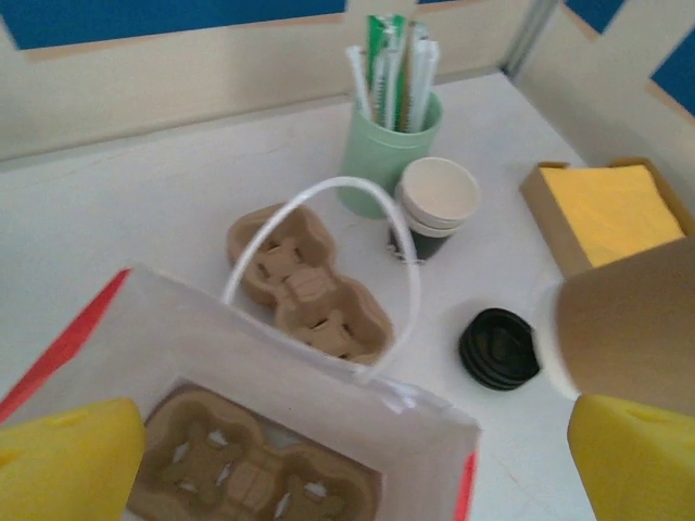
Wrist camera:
Q: Need the vertical delta between the gripper's pointing axis and the cardboard cup carrier at pixel (262, 472) in tool coordinates.
A. down: 26.2 centimeters B. up: 26.2 centimeters
A: A
Q: What is the distance between the camera and the cardboard cup carrier at pixel (262, 472)?
A. 37.8 centimeters B. 70.5 centimeters
A: A
Q: Left/right offset of the cardboard cup carrier at pixel (262, 472) with respect to the end effector?
A. right: 7.9 centimeters B. left: 7.9 centimeters
A: B
